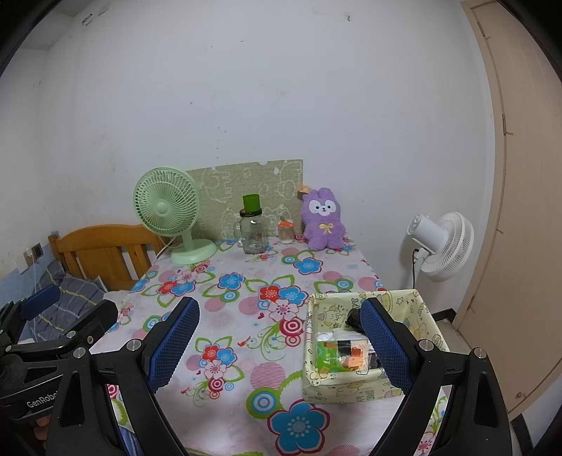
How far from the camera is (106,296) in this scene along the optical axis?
65.9cm

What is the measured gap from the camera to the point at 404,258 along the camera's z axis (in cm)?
89.7

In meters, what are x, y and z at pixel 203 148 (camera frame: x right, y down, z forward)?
(-0.275, -0.333, 0.701)

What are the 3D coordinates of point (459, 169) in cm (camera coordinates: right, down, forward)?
(84.7, -33.2, 71.5)

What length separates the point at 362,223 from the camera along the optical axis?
826mm

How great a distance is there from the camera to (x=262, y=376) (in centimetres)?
30.5

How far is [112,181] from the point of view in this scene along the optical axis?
0.717 metres

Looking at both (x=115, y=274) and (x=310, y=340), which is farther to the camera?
(x=115, y=274)

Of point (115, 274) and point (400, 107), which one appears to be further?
point (115, 274)

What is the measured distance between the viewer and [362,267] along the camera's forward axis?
0.584m

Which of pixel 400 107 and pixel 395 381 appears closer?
pixel 395 381

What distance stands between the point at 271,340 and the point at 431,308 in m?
1.211

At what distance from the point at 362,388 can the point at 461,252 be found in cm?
64.3

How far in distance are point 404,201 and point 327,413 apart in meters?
0.828

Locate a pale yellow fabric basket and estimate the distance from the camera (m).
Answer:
[418,305], 0.295 m

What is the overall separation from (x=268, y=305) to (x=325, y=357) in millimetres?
237

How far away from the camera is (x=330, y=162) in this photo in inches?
28.87

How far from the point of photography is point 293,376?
0.301 metres
